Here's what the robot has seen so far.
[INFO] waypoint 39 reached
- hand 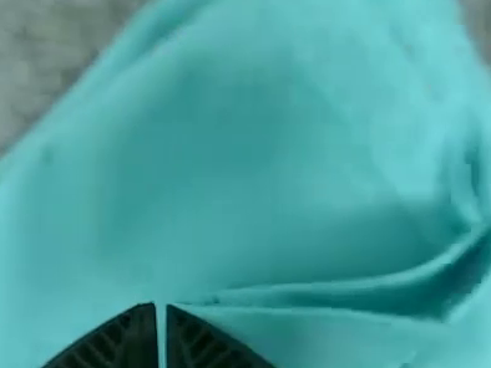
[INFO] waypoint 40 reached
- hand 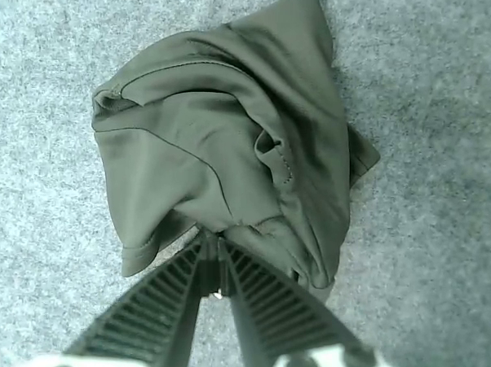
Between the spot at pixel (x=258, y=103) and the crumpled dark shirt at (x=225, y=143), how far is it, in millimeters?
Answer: 29 mm
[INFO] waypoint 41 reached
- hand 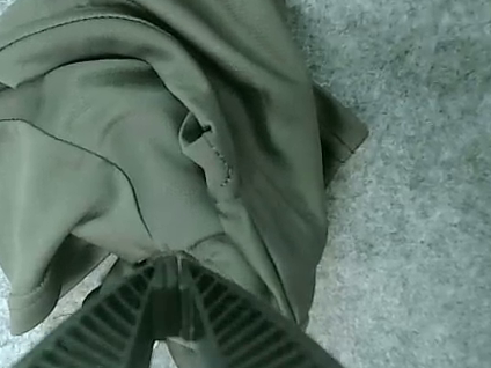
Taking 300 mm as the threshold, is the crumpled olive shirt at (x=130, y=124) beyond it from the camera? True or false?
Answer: false
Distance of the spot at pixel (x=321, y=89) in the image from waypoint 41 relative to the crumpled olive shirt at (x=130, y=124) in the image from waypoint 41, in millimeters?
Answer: approx 89 mm
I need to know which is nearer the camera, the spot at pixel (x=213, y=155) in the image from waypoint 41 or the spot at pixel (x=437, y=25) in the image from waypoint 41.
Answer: the spot at pixel (x=213, y=155) in the image from waypoint 41
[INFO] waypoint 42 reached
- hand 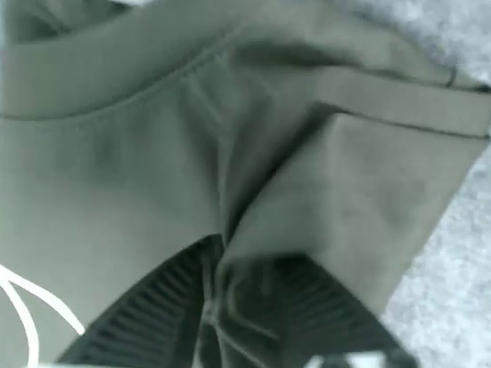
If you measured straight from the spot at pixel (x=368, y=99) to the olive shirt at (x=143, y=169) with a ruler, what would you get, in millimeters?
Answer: approx 71 mm
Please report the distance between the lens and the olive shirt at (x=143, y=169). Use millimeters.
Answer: The olive shirt at (x=143, y=169) sits about 125 mm away.
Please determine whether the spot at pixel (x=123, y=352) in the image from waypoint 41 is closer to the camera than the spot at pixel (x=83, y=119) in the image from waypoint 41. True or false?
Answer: true
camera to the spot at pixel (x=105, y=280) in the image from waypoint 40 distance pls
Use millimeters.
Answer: Estimated at 272 mm.
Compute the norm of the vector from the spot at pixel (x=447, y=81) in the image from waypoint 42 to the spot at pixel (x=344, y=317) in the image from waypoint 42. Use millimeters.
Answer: Looks like 74 mm.
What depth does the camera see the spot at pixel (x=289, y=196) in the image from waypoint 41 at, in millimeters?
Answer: Around 202 mm.
